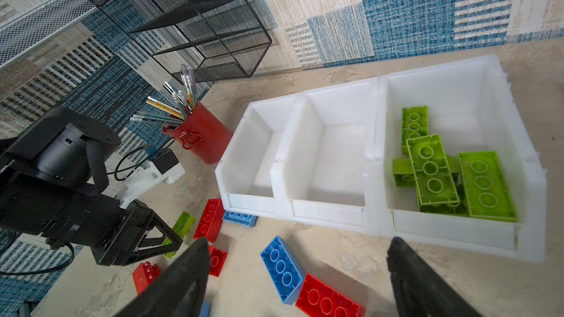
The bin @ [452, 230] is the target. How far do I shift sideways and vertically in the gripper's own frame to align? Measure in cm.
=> 13.8 centimetres to the right; 7.3 centimetres down
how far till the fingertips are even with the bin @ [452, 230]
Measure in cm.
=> approximately 6.8 centimetres
